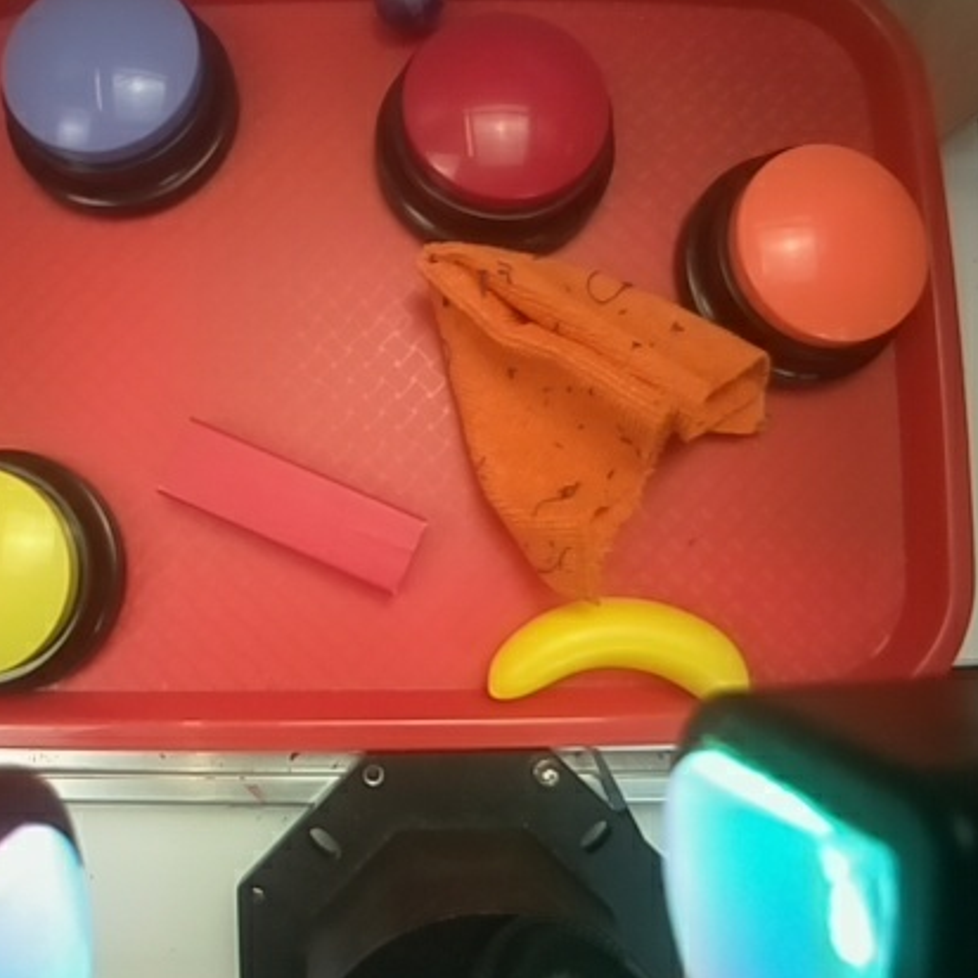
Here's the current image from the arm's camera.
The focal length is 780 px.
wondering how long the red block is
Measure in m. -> 0.091 m.
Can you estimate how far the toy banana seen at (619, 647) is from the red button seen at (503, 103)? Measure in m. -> 0.184 m.
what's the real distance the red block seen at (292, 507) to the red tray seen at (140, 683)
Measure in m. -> 0.085 m.
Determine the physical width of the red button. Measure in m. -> 0.072 m.
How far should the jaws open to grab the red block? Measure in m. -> 0.027 m.
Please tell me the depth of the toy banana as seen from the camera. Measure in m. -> 0.264 m.
